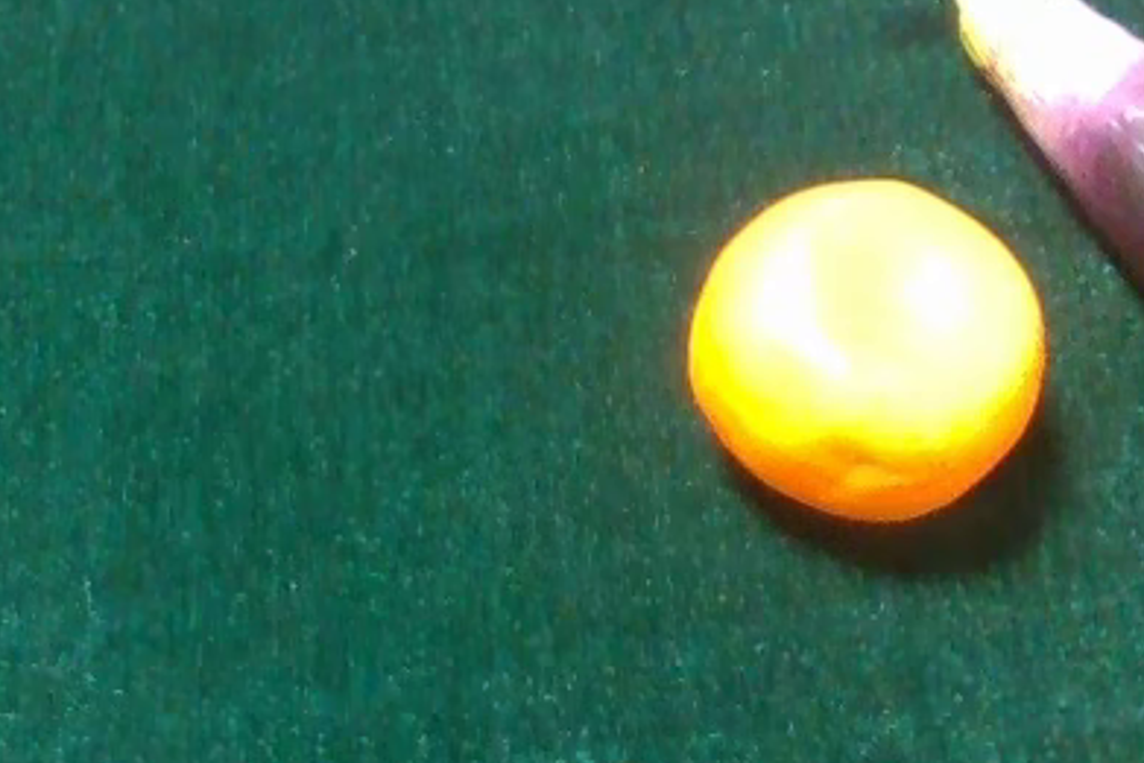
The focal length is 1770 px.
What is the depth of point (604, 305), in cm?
36.2
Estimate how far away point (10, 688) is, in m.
0.322
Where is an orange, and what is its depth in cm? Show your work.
Pixel: (867, 343)
Endpoints: (744, 226), (988, 470)
Size in pixels = √((988 - 744)² + (470 - 226)²) = 345 px
True size ≈ 6.0 cm
Distance = focal length · true size / size in pixels = 1770 · 6.0 / 345 = 30.8 cm
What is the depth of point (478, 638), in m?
0.324
